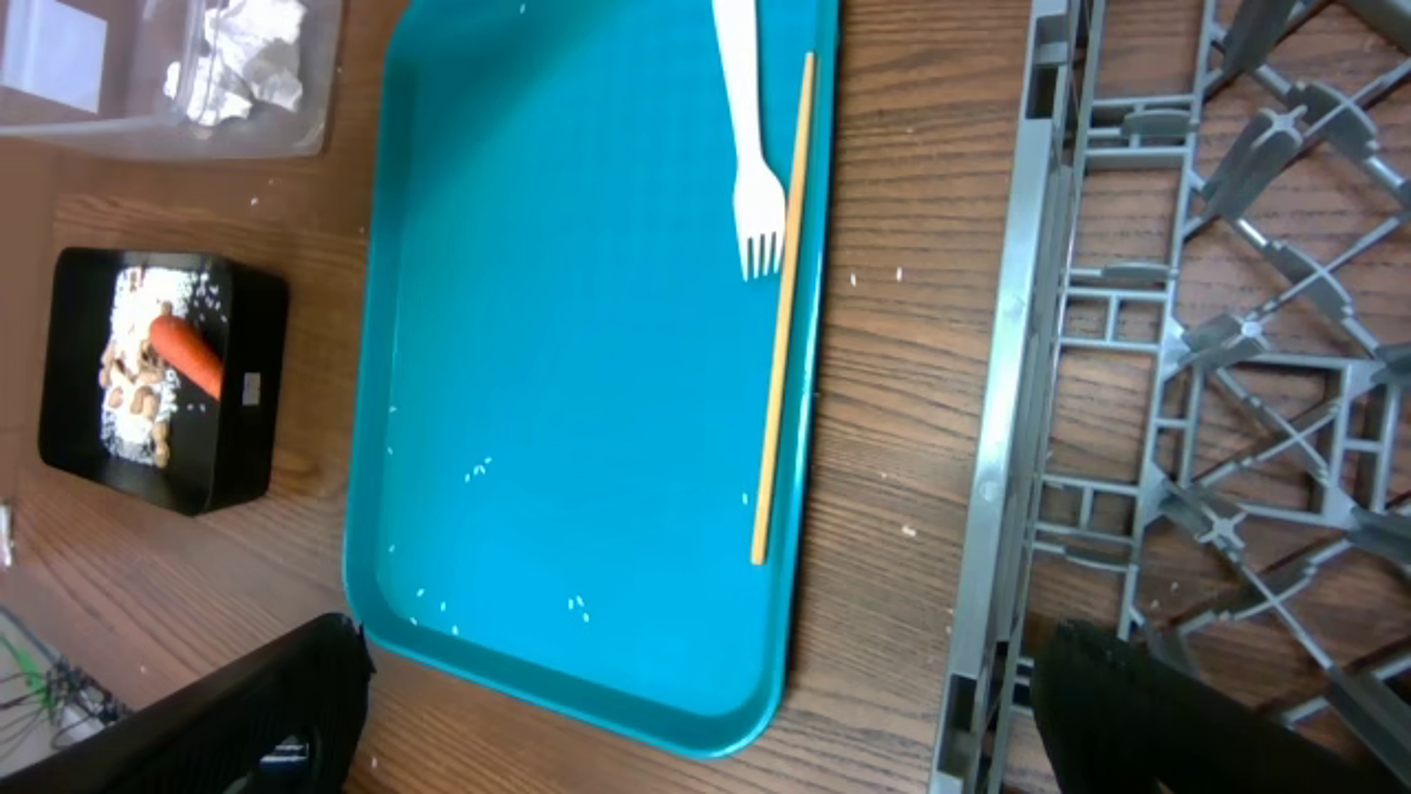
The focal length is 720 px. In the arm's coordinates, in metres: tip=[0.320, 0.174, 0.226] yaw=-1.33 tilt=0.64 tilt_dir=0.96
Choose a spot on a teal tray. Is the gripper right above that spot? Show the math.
Teal tray: at (569, 327)
Where the gripper would land: (944, 496)
Error right in the picture ≈ -0.197 m
Error up in the picture ≈ 0.083 m
Picture right, in the arm's axes = (cos(yaw), sin(yaw)) = (cos(-1.33), sin(-1.33)) = (0.238, -0.971)
Picture up, in the arm's axes = (-sin(yaw), cos(yaw)) = (0.971, 0.238)
Move = error right × picture right + error up × picture up = -0.197 × (0.238, -0.971) + 0.083 × (0.971, 0.238) = (0.034, 0.211) m
New position = tip + move = (0.320, 0.174) + (0.034, 0.211) = (0.354, 0.385) m
Length of the move = √(0.034² + 0.211²) = 0.214 m
Lined up (within 0.02 m)? 0.214 ≥ 0.02, so no
